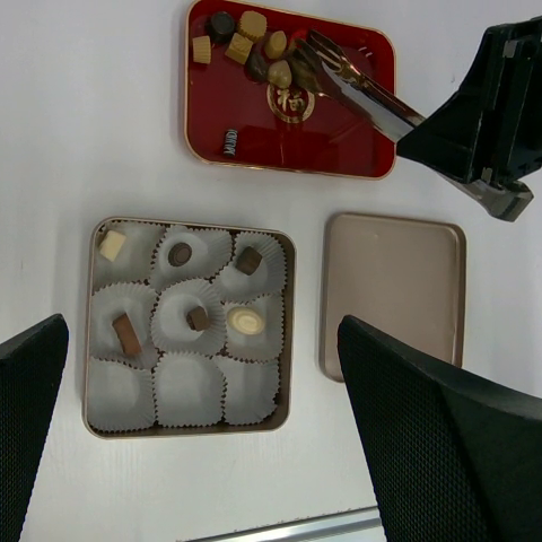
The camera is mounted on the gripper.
> Exercise: find the lateral displacement from the fingertips to the tan tin at [89, 339]. Answer in cm.
10.3 to the left
> how far is the chocolate at [199, 318] off the gripper centerline, left or right? Answer in cm.
0.7 to the left
> Checking: how far is the chocolate at [199, 318] from my camera right now? Answer in cm. Leave out the unit.
41.3
